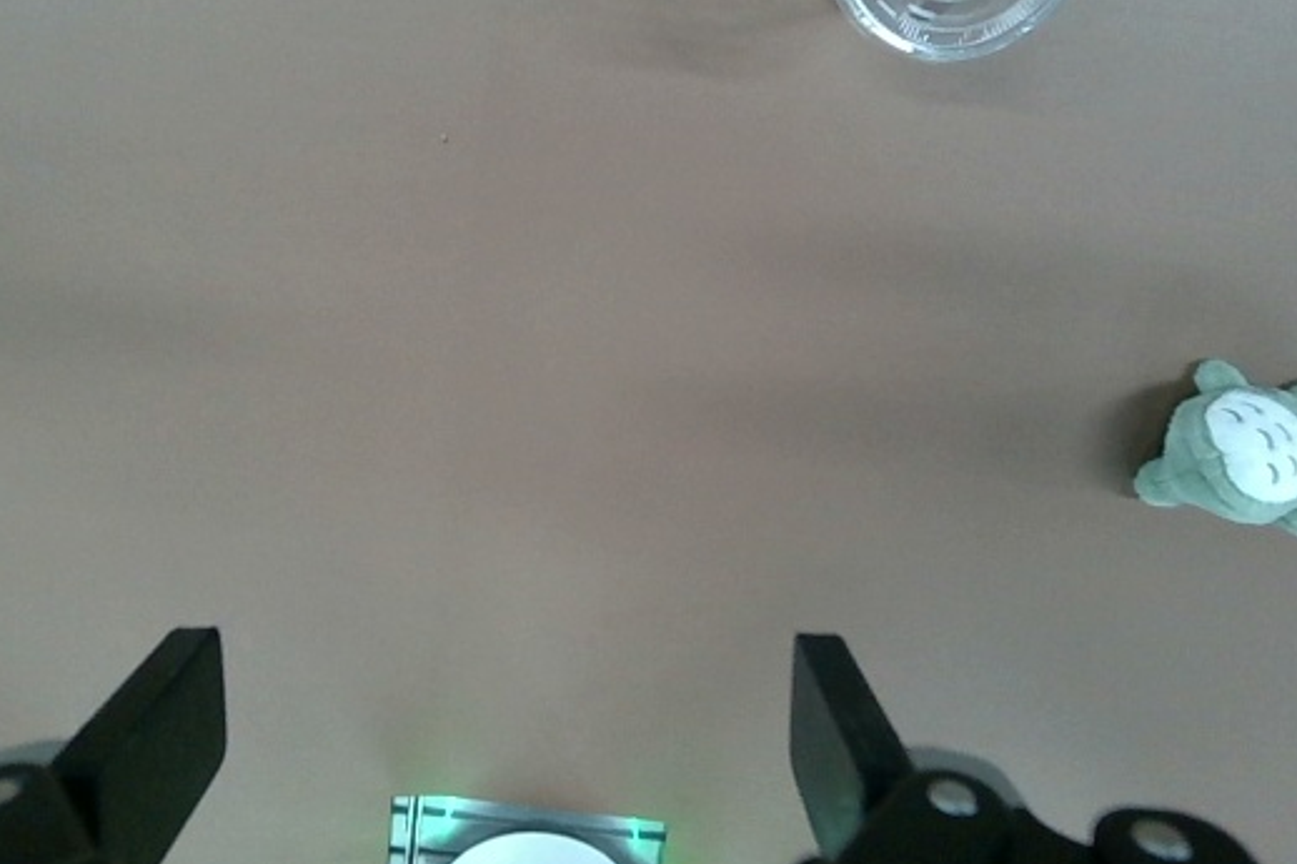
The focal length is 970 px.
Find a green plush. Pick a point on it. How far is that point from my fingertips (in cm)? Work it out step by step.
Where the fingertips would meet: pixel (518, 657), depth ~ 16.4 cm
Green plush: pixel (1253, 457), depth ~ 52.0 cm
Ahead = object depth - fingertip depth = 52.0 - 16.4 = 35.6 cm
Right of the fingertips ~ 37.5 cm
Down from the fingertips ~ 2.3 cm
Distance = sqrt(ahead**2 + right**2 + down**2) = sqrt(35.6**2 + 37.5**2 + 2.3**2) = 51.8 cm
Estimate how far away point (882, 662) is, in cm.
64.1
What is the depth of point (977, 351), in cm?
57.1
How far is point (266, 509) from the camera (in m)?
0.611
